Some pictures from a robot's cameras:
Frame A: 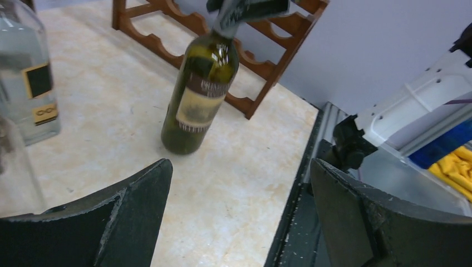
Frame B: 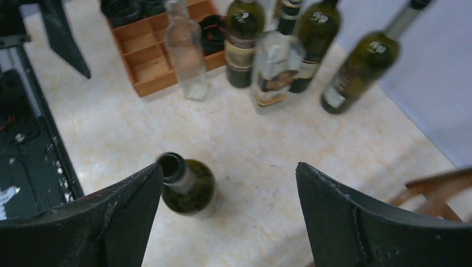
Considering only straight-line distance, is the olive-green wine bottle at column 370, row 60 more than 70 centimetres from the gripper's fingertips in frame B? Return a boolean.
false
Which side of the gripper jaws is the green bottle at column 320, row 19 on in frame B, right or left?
right
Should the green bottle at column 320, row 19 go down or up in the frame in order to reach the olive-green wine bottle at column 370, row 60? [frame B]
down
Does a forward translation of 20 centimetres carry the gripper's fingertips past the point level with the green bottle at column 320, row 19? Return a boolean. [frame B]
false
